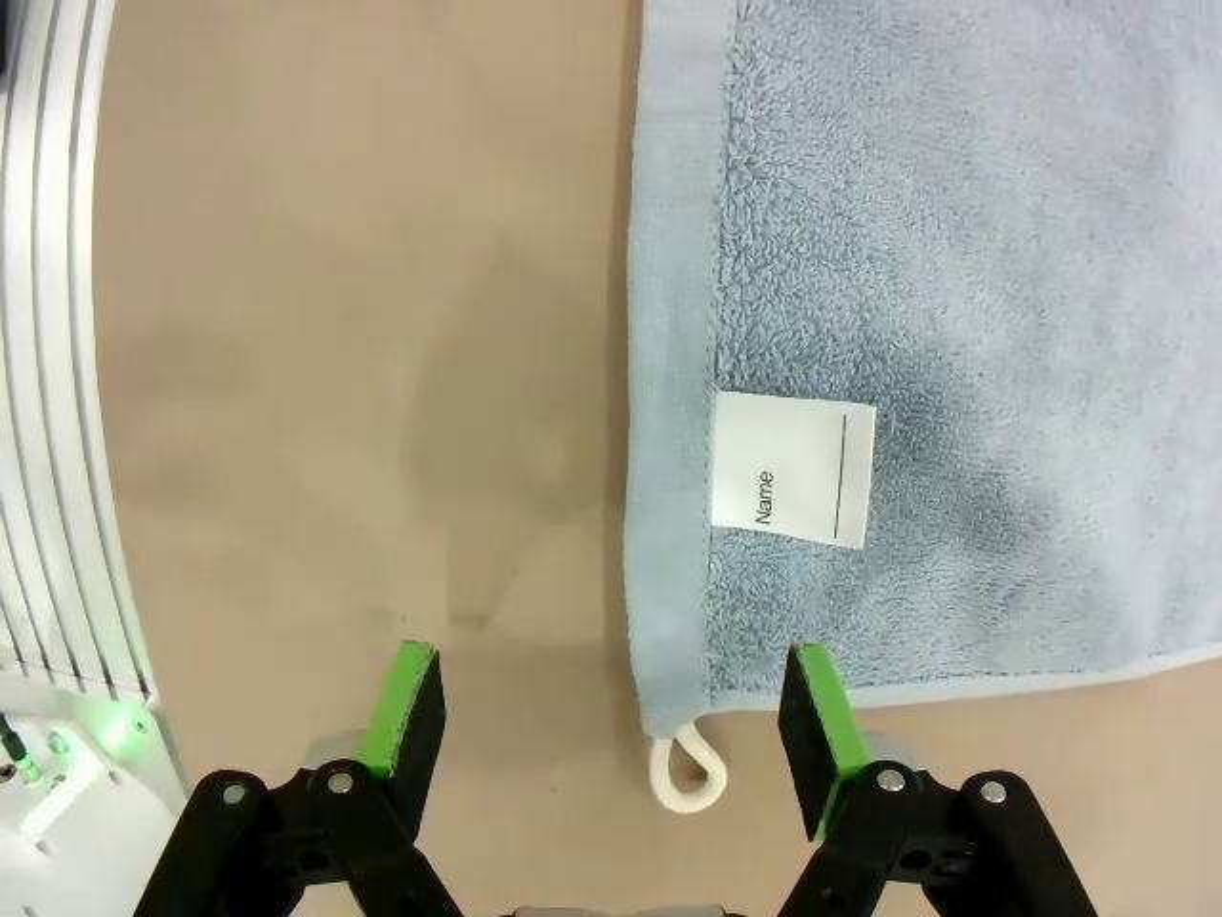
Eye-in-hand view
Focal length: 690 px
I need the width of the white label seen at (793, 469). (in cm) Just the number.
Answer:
3.5
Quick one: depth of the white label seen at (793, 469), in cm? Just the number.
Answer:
14.5
